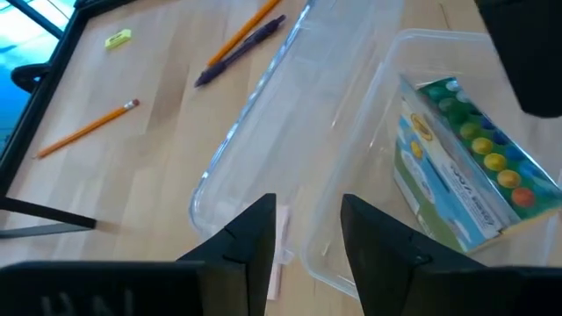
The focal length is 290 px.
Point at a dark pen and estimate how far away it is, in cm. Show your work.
Pixel: (258, 36)
Edge pixels: (195, 85), (284, 16)
Size in pixels = sqrt((284 - 195)^2 + (85 - 16)^2) = 113 px
Real size: about 14.1 cm
Depth = focal length * real size / size in pixels = 290 * 14.1 / 113 = 36.2 cm
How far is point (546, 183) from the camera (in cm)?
10.5
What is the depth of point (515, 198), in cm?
10.5
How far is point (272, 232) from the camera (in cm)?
9.1
